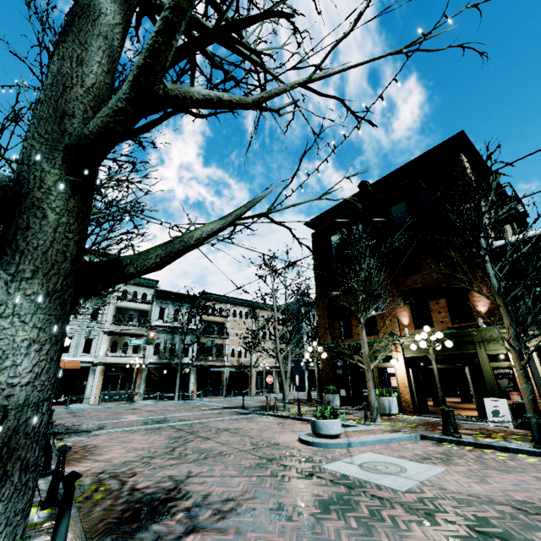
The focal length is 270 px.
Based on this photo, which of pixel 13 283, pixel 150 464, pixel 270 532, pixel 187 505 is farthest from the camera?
pixel 150 464

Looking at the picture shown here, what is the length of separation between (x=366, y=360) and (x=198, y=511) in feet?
32.9

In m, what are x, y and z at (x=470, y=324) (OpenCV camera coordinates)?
(9.41, 2.53, 12.73)

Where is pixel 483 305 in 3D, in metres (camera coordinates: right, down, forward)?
(9.83, 1.62, 12.51)

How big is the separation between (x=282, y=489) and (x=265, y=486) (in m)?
0.38

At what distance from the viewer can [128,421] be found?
1409 cm

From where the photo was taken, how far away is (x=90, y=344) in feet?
82.0

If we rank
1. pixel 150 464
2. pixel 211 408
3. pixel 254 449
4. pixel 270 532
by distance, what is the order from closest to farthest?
pixel 270 532 → pixel 150 464 → pixel 254 449 → pixel 211 408

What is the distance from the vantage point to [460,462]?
6777 millimetres

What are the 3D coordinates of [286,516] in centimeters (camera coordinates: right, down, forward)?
(25, 387, 425)

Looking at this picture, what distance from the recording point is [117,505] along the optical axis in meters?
4.69

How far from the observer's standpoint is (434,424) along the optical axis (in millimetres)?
11398

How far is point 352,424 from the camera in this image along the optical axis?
11406mm

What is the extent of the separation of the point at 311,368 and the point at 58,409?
29882mm

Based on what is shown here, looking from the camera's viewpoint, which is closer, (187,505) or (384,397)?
(187,505)

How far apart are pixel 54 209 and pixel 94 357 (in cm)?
2928

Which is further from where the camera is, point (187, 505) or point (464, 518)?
point (187, 505)

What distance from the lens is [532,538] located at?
360 cm

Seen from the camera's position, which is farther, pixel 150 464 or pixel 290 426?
pixel 290 426

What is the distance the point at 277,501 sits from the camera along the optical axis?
15.7 ft

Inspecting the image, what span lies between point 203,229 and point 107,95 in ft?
2.76

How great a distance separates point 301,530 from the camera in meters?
3.87

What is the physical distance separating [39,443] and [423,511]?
5.72 metres
